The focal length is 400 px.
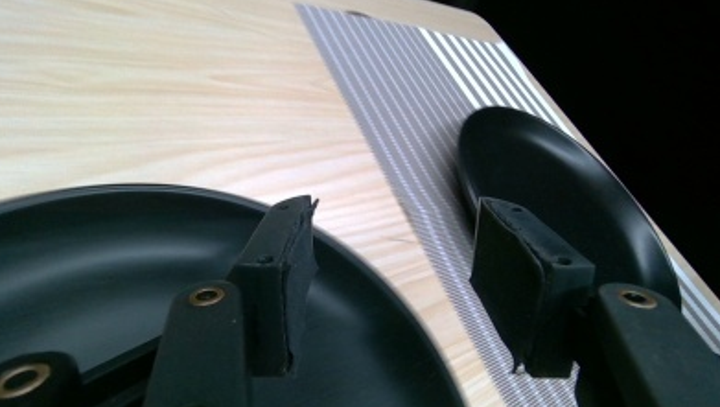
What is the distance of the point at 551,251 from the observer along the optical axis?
7.9 cm

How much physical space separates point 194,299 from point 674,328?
78 mm

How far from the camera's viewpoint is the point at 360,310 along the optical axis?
0.636ft

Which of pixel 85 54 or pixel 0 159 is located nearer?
pixel 0 159

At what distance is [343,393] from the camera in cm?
17.1

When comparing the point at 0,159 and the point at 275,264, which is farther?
the point at 0,159

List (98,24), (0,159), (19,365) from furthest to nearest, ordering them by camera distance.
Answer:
(98,24) → (0,159) → (19,365)

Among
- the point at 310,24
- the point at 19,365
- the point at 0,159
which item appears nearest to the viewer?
the point at 19,365

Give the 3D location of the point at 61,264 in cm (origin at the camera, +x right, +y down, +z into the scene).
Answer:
(-10.8, 2.2, 14.3)

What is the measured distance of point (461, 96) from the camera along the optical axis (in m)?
0.39

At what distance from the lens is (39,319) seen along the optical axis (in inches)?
5.38

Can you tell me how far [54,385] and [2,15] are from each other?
0.25 meters

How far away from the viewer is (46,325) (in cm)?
13.7

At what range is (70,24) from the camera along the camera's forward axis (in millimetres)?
227

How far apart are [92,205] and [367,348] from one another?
12.8 centimetres

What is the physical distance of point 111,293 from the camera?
15.1cm

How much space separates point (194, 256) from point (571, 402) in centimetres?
22.6

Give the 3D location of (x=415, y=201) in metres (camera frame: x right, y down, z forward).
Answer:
(0.038, -0.001, 0.272)

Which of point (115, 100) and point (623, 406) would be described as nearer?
point (623, 406)

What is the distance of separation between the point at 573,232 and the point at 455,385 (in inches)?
8.37

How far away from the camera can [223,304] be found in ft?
0.21

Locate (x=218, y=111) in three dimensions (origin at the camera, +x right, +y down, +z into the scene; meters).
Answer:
(-0.085, -0.055, 0.239)

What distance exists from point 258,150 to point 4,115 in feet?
0.38
